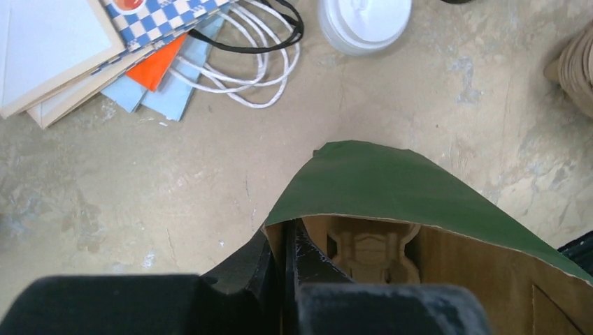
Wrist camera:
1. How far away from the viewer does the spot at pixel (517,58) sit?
About 354 millimeters
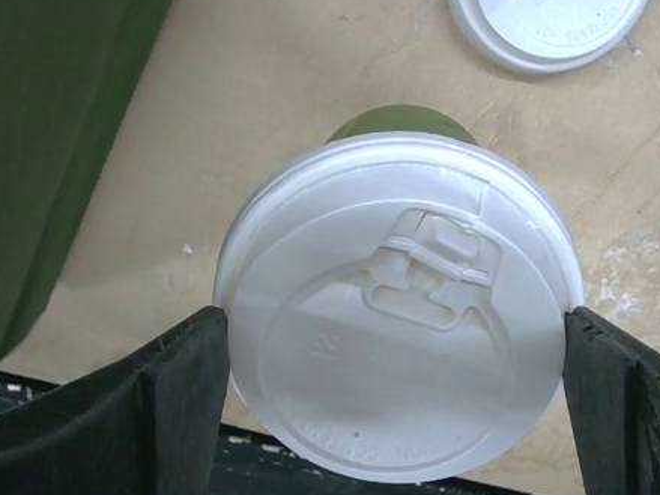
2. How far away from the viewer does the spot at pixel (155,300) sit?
About 358 millimeters
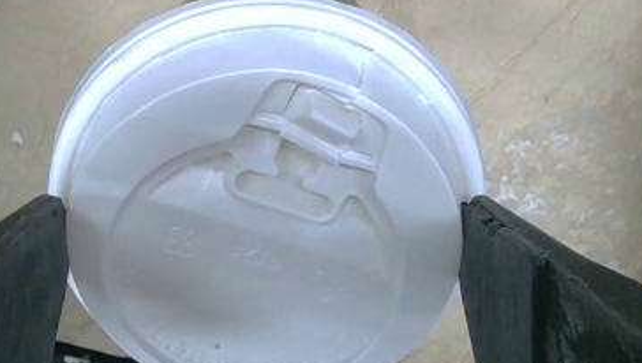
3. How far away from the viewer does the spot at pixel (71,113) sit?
About 144 millimeters
